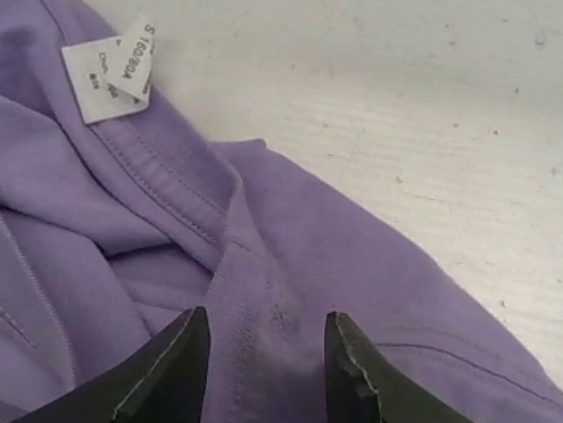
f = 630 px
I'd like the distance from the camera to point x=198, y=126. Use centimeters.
The camera is 22.3 cm from point x=198, y=126.
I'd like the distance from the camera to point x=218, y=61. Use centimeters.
The camera is 23.0 cm from point x=218, y=61.
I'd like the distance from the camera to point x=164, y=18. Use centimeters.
The camera is 23.6 cm from point x=164, y=18.
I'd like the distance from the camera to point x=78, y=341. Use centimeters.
The camera is 16.9 cm from point x=78, y=341.
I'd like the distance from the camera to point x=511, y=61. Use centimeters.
The camera is 22.5 cm from point x=511, y=61.
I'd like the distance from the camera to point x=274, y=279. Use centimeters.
The camera is 17.2 cm from point x=274, y=279.
